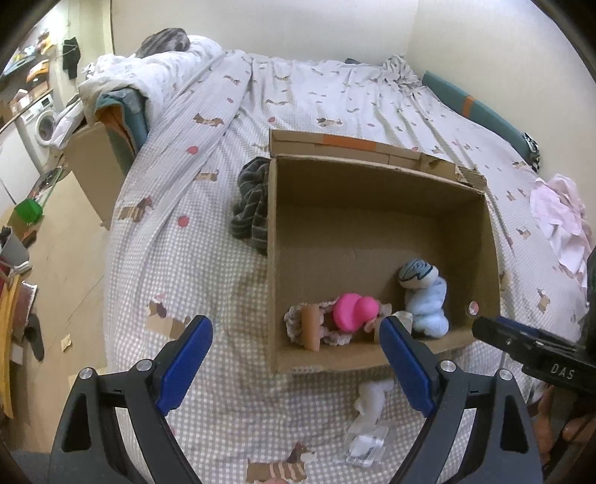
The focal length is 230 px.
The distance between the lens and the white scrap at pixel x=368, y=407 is 8 inches.
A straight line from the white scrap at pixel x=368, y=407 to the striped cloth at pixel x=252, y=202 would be 12 inches long.
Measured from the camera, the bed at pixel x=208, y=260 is 12 inches away.
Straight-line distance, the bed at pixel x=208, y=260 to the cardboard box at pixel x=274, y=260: 7 inches.
